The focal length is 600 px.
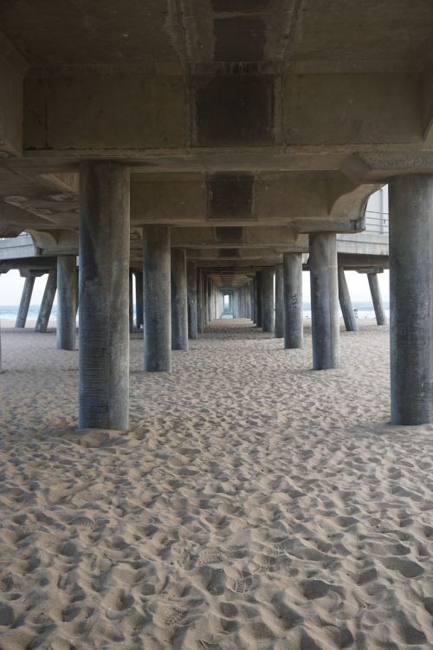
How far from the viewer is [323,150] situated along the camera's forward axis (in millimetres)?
7203

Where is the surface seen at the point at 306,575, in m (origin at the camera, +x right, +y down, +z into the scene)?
(0.57, 1.59, 3.81)

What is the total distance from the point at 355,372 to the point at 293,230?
533 centimetres

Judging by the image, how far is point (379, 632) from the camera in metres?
3.15

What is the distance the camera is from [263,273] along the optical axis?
33312 mm

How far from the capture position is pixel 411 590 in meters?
3.57

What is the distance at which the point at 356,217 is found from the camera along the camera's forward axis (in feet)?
45.1

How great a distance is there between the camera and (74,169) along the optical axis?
8070 millimetres

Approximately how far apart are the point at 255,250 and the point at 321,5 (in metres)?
16.9

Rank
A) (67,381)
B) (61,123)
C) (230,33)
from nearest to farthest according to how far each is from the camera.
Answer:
(230,33)
(61,123)
(67,381)

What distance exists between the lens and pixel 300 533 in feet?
14.7

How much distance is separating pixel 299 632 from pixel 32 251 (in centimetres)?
2647

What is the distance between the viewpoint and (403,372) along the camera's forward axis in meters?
8.06

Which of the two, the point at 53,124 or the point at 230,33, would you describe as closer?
the point at 230,33

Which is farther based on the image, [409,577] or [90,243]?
[90,243]

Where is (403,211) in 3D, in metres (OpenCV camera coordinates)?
(2.49, -1.51, 8.02)

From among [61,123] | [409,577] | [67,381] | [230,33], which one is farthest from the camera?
[67,381]

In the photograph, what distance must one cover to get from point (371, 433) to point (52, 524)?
439 cm

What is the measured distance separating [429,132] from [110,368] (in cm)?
494

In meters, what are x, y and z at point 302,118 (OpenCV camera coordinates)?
(1.02, -2.44, 7.10)

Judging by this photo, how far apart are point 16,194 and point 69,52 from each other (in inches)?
150

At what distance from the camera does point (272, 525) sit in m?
4.67

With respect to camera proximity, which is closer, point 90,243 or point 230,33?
point 230,33
